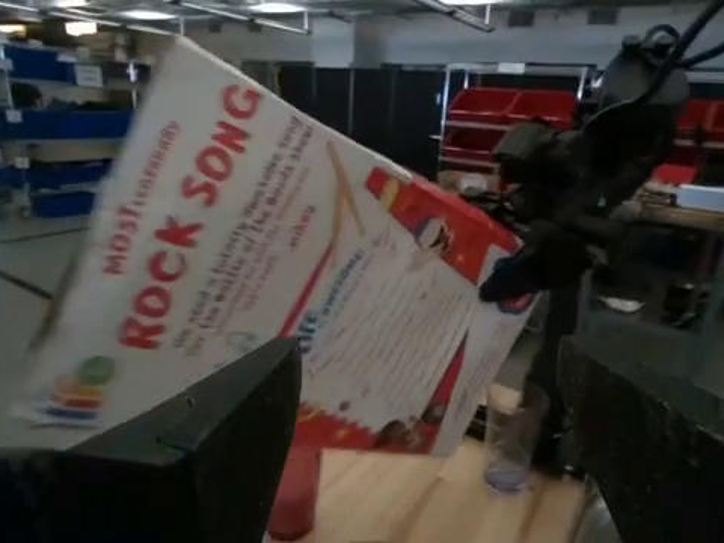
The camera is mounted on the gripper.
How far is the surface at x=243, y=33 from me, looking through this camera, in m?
About 5.533m.
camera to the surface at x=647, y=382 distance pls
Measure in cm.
Close to 7.7cm.
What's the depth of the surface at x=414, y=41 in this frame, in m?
Looks like 5.142m.
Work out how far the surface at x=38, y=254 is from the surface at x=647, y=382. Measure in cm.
That's roughly 524.0cm.
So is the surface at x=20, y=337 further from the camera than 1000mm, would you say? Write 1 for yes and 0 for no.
1
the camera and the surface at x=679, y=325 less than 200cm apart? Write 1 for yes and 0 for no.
0
